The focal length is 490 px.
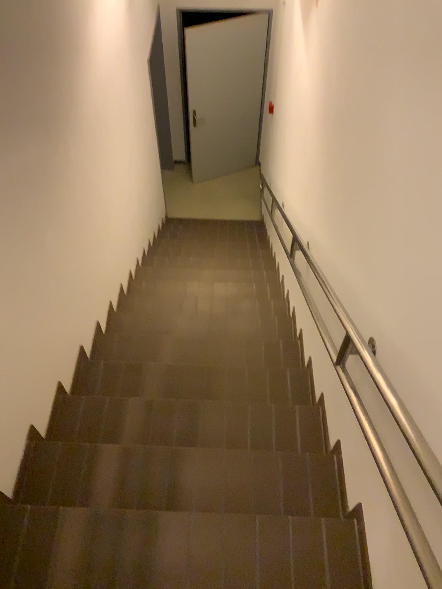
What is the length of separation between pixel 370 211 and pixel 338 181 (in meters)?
0.50

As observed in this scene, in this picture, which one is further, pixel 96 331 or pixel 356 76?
pixel 96 331

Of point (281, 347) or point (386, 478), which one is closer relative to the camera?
point (386, 478)

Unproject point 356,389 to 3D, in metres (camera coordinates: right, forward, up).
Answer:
(0.45, 1.59, -0.33)

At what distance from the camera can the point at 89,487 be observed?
177cm

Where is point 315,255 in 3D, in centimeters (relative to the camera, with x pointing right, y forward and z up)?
(48, 248, 17)

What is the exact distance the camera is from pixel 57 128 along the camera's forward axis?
6.82 feet

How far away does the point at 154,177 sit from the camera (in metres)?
4.71

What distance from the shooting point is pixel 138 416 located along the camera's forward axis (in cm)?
216

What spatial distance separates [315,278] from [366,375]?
2.83ft

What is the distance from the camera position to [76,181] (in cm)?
235

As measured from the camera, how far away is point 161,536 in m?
1.54

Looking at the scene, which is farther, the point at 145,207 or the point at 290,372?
the point at 145,207

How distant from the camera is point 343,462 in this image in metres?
1.79

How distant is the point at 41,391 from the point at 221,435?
75cm

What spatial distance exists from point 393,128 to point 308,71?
1.73 meters

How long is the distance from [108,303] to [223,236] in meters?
2.11

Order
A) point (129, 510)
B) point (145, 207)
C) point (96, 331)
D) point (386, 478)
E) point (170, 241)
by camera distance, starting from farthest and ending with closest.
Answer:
point (170, 241) > point (145, 207) > point (96, 331) > point (129, 510) > point (386, 478)

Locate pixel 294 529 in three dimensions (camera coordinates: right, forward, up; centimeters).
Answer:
(24, 156, -77)

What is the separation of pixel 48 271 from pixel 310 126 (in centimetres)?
164

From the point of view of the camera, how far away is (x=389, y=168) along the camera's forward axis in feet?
4.47

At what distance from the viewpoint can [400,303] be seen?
1245mm

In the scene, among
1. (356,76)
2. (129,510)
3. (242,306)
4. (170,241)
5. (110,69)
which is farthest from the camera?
(170,241)
